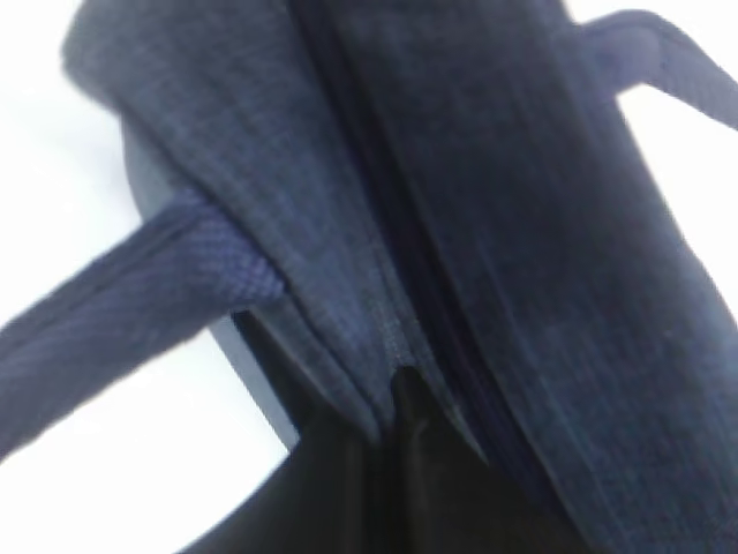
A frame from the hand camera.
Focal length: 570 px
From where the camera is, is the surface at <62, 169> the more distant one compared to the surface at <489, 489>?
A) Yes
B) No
A
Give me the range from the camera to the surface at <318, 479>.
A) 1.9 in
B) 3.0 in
B
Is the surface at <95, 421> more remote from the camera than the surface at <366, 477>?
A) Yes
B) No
A
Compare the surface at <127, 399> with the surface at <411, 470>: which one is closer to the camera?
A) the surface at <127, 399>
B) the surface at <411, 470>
B
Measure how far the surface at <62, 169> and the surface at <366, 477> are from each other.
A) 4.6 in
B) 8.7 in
B
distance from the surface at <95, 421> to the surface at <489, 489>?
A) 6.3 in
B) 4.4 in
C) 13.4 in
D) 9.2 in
D
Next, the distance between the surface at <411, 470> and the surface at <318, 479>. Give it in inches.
0.5 in
